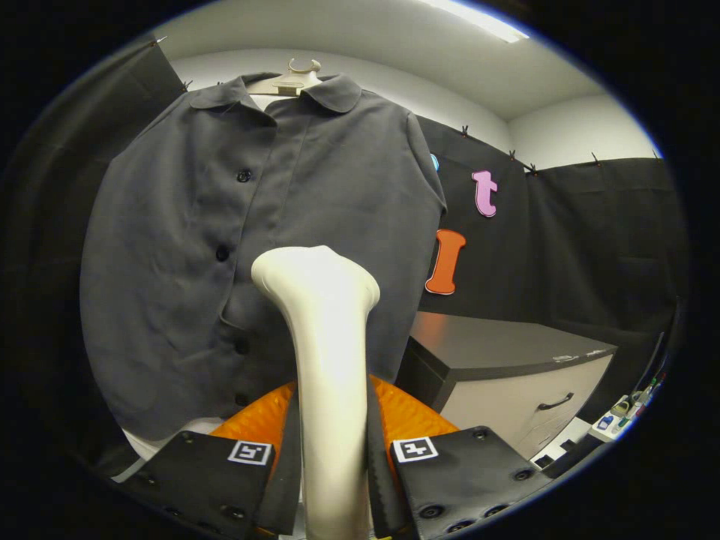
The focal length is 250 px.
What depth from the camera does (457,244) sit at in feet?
3.56

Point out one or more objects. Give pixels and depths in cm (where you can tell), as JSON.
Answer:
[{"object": "garment steamer", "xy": [329, 359], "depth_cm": 11.3}, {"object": "counter", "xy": [493, 346], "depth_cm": 30.5}, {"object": "shirt", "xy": [187, 248], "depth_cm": 21.6}, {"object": "hanger", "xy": [292, 79]}]

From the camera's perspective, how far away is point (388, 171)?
0.928ft

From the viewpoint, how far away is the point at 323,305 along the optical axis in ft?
0.43

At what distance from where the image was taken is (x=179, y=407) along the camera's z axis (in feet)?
0.64

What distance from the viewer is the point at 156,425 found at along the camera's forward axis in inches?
6.64

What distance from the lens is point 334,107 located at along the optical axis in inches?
10.28

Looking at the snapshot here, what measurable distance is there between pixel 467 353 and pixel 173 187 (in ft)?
1.35

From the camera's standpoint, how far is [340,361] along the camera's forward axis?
114 mm

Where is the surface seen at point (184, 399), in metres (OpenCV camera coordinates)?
(-0.209, 0.180, 0.201)

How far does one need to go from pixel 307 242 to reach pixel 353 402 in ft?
0.62

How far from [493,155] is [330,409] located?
1.62 metres

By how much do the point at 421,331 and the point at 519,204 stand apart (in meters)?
1.34

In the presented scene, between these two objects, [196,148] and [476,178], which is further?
[476,178]

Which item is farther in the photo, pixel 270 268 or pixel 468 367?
pixel 468 367

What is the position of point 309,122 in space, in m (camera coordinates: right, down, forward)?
(-0.059, -0.220, 0.259)

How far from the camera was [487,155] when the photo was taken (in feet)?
3.82
